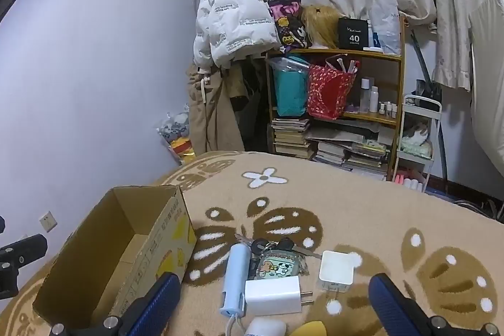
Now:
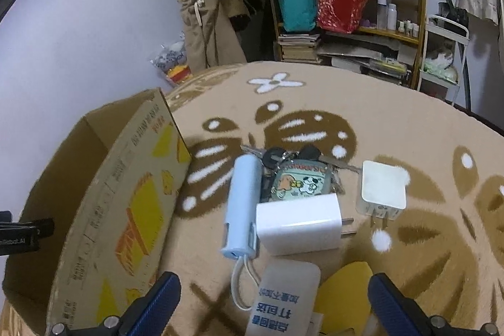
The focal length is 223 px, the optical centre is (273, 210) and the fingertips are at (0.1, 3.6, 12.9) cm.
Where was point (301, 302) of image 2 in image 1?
out of view
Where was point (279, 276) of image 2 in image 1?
[258, 326]
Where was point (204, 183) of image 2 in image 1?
[206, 261]
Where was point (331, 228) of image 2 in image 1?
[295, 298]
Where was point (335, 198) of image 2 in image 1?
[298, 279]
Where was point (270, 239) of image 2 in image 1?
[253, 304]
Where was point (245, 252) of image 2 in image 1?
[236, 311]
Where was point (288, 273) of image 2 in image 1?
[264, 325]
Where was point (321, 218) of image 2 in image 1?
[289, 291]
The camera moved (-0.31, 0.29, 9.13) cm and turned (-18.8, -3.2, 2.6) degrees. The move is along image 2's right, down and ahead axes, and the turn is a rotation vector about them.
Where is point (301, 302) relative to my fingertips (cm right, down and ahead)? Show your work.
Match in image 1: out of view, so can't triangulate
Depth ≈ 13.2 cm
Right of the camera ≈ 1.8 cm
Down from the camera ≈ 5.8 cm
Offset = (right, down, depth) − fingertips = (1.8, 5.8, 13.2) − (0.1, 3.6, 12.9) = (1.7, 2.2, 0.3) cm
Between the fingers? no
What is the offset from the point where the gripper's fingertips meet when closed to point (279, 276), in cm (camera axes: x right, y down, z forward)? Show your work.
Match in image 1: (258, 326)
Lens distortion: too large to triangulate
Depth ≈ 14.6 cm
Right of the camera ≈ 0.4 cm
Down from the camera ≈ 4.5 cm
Offset = (right, down, depth) − fingertips = (0.4, 4.5, 14.6) − (0.1, 3.6, 12.9) = (0.3, 0.9, 1.7) cm
Between the fingers? maybe
